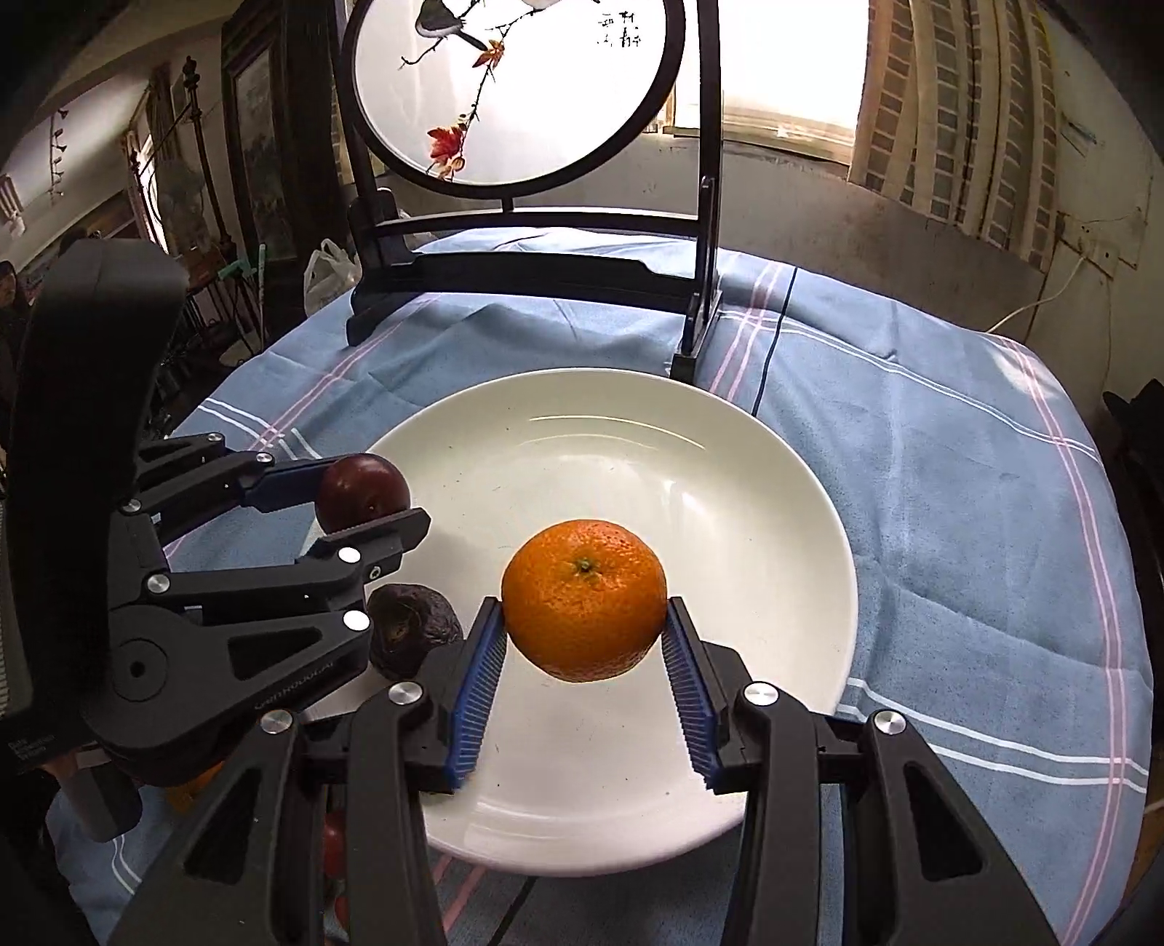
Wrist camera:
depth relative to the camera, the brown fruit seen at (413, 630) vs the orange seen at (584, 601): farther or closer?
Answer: Farther
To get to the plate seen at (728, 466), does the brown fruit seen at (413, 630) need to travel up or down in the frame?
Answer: Up
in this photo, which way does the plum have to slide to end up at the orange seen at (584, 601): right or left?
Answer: Right
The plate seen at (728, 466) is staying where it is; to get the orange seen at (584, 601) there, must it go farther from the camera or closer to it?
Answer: Farther
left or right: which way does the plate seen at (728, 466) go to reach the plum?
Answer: Left
